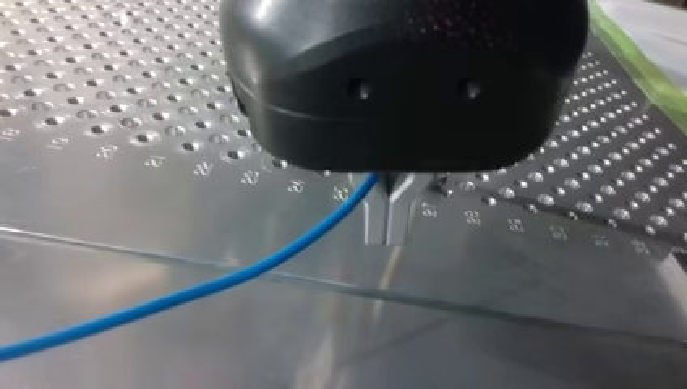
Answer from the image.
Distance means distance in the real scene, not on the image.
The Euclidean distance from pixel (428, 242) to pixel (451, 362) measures 6 centimetres.
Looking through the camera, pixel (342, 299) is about 17 centimetres away.
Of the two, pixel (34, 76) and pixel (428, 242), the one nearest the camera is pixel (428, 242).
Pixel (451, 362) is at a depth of 16 centimetres.
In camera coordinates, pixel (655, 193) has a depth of 27 centimetres.
